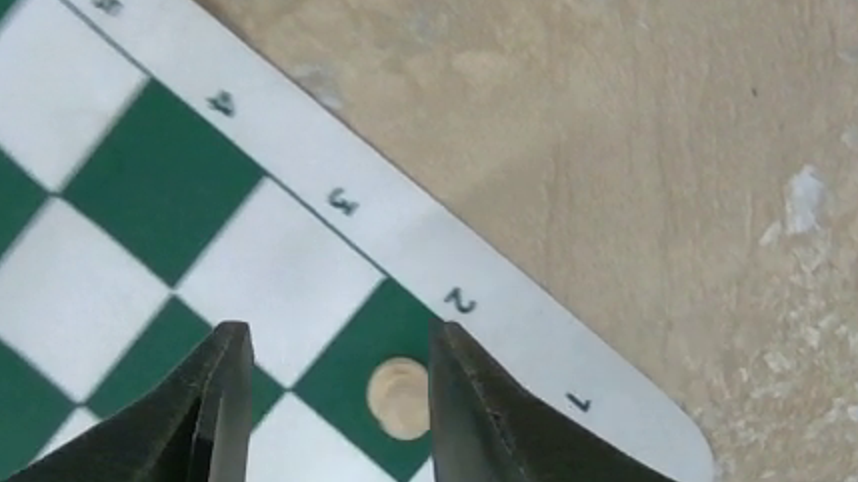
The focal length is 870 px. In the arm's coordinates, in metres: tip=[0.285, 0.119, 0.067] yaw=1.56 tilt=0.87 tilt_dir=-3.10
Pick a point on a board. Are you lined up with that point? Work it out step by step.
Board: pixel (5, 179)
Going straight down, the gripper lands at: (359, 309)
Gap right in the image ≈ -0.086 m
Gap up in the image ≈ 0.032 m
Image right, in the arm's axes = (cos(yaw), sin(yaw)) = (cos(1.56), sin(1.56)) = (0.011, 1.000)
Image up, in the arm's axes = (-sin(yaw), cos(yaw)) = (-1.000, 0.011)
Move = gap right × image right + gap up × image up = -0.086 × (0.011, 1.000) + 0.032 × (-1.000, 0.011) = (-0.033, -0.086) m
Target = tip + move = (0.285, 0.119) + (-0.033, -0.086) = (0.252, 0.033) m
Distance to move = √((-0.033)² + (-0.086)²) = 0.092 m
Lined up (within 0.02 m)? 0.092 ≥ 0.02, so no
